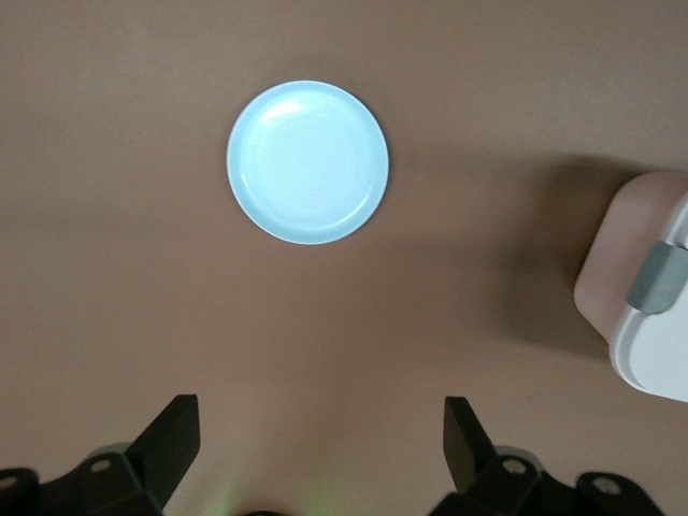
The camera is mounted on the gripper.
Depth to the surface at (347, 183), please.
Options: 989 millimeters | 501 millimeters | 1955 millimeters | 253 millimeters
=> 501 millimeters
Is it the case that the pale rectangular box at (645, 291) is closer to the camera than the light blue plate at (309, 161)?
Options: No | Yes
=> Yes
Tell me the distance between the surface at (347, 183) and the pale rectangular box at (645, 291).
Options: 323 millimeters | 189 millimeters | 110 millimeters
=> 323 millimeters
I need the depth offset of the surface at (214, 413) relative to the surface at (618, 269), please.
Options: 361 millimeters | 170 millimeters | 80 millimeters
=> 170 millimeters
